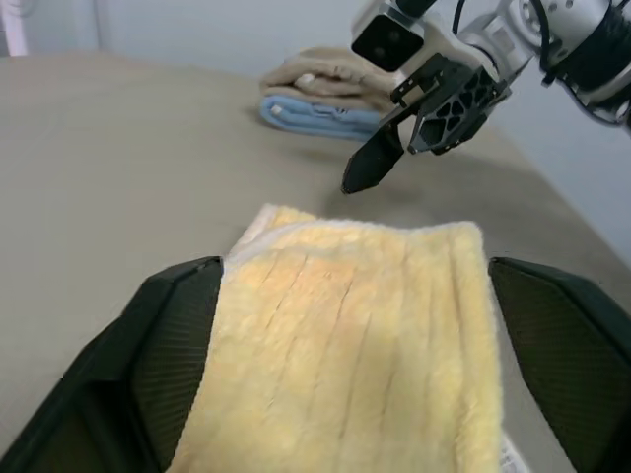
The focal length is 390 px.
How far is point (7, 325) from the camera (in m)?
0.162
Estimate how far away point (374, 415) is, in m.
0.131
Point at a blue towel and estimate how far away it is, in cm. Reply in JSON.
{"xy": [290, 113], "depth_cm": 42.8}
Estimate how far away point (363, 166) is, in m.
0.285
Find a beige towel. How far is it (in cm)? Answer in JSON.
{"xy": [327, 76], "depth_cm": 41.9}
